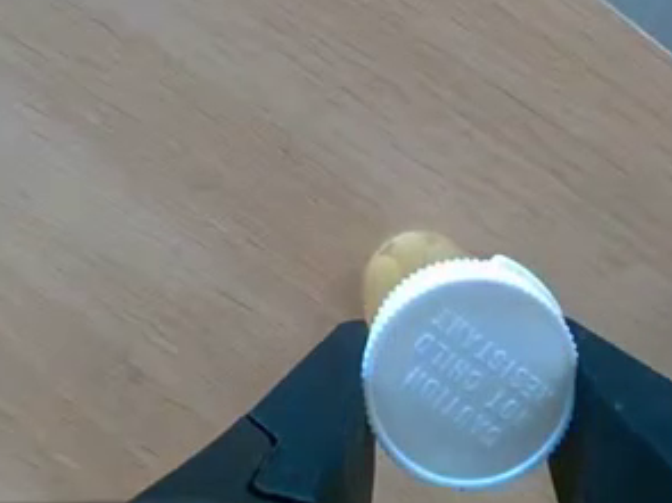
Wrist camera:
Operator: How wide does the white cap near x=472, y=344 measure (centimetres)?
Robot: Approx. 2.5 centimetres.
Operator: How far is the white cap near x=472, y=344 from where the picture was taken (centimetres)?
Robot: Approx. 8.4 centimetres.
